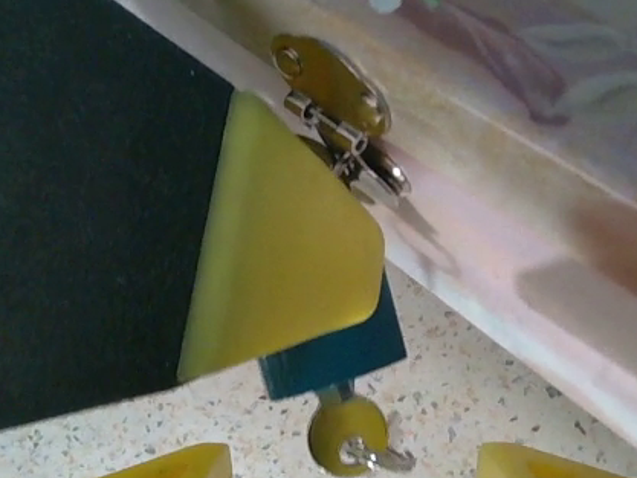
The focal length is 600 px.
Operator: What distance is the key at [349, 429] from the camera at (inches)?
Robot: It's about 4.0 inches away.
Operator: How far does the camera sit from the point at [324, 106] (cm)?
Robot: The camera is 9.7 centimetres from the point at [324, 106].
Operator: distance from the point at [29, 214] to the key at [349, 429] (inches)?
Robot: I'd say 2.5 inches.
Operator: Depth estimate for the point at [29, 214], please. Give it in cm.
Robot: Looks like 6.4 centimetres.
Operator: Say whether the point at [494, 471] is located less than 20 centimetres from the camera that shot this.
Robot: Yep
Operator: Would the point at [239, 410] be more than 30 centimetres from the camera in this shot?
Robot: Nope
